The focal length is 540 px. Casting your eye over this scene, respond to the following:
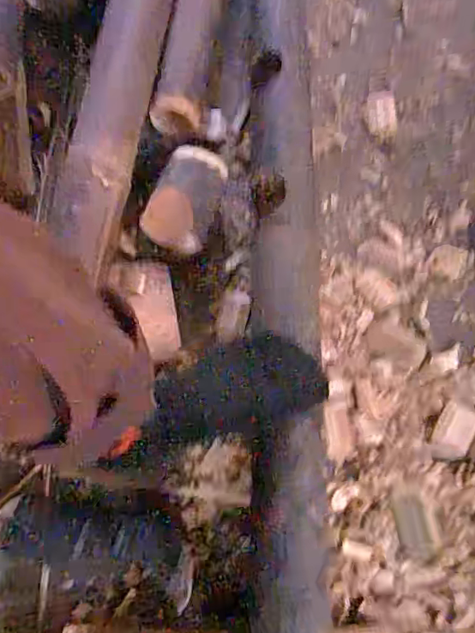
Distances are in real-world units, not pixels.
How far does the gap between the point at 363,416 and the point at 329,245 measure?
19.3cm

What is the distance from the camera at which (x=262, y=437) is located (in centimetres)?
55.3

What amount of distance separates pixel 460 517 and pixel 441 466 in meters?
0.052

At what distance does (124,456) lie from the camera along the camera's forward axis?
21.78 inches

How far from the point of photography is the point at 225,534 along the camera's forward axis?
1.779 ft

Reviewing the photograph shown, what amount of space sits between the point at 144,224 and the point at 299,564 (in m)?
0.380

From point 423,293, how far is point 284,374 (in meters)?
0.194

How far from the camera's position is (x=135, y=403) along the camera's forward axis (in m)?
0.553

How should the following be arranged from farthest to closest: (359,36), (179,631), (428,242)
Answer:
(359,36) → (428,242) → (179,631)

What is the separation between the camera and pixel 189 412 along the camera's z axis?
55.6 cm

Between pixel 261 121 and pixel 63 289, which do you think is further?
pixel 261 121

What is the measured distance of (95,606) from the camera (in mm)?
521

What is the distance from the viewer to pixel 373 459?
56.3cm

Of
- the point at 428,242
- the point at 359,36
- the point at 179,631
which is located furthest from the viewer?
the point at 359,36

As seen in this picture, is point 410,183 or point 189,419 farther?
point 410,183

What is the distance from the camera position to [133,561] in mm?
537

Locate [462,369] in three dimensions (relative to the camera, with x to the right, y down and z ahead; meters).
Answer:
(0.245, 0.057, 0.593)

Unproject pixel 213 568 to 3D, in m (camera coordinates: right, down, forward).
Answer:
(-0.024, 0.247, 0.534)

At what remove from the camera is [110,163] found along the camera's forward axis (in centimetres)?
53.7

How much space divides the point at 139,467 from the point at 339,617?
239 millimetres

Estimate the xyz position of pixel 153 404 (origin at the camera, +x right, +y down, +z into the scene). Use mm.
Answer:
(-86, 90, 554)

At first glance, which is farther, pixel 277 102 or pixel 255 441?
pixel 277 102

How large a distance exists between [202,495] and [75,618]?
0.163 metres
